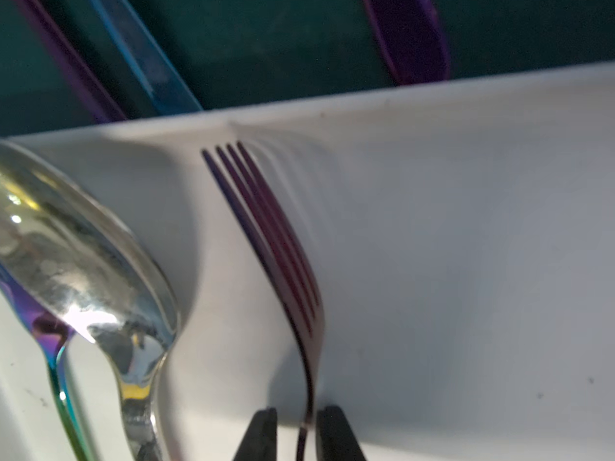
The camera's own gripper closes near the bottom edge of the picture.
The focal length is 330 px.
The horizontal and vertical correction to target the purple fork near (x=256, y=208) is 1 cm left and 6 cm up.
The horizontal and vertical correction to target the spoon near (x=67, y=250) is 5 cm left and 6 cm up.
For the fingertips to be even with the purple fork near (x=256, y=208), the arm must advance 1 cm.
The spoon near (x=67, y=250) has a depth from the camera of 7 cm.
